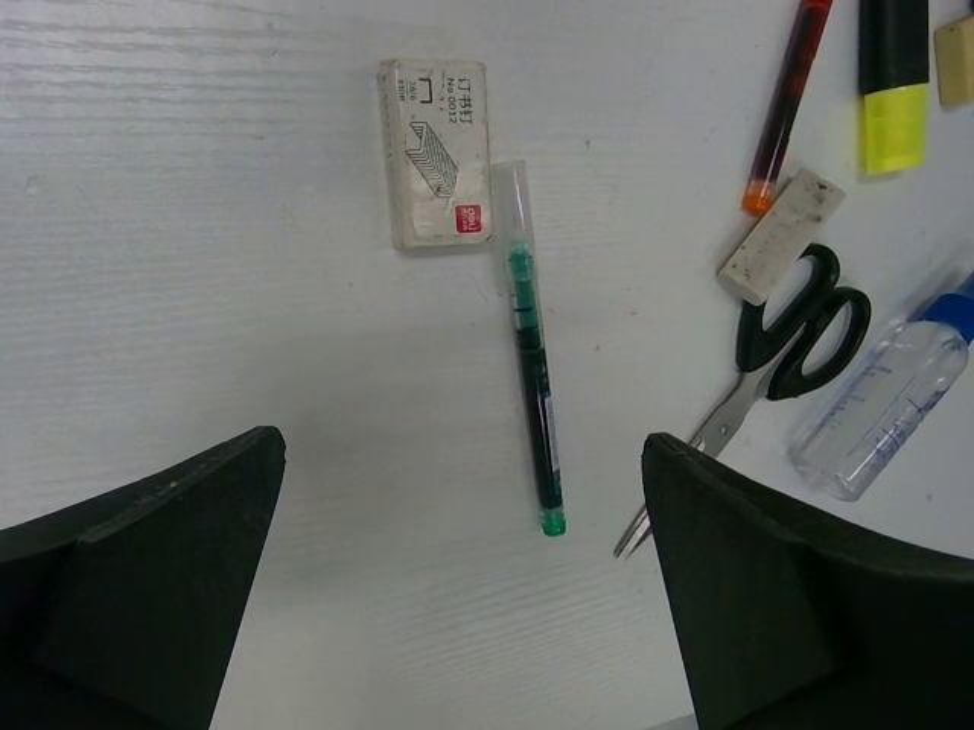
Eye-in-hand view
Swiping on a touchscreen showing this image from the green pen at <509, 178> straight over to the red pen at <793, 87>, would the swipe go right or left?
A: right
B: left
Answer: A
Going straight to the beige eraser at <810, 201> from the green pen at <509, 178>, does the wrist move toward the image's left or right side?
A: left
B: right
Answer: B
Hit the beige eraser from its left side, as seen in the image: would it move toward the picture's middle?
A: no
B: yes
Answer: A
